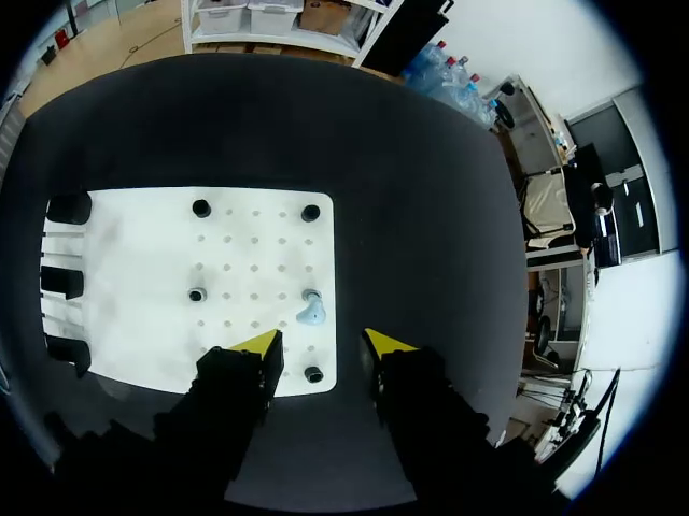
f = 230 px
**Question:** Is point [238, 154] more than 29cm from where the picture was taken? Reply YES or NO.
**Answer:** NO.

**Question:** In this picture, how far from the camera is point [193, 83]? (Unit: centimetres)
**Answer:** I'd estimate 15.3cm.

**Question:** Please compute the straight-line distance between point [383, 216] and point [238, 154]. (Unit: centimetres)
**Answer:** Estimated: 13.6cm.

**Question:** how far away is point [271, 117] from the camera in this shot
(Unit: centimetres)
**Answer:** That's 17.6cm.

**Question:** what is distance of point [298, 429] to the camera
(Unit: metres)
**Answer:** Roughly 0.147m from the viewpoint.

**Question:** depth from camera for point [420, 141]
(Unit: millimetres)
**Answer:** 233mm from the camera.

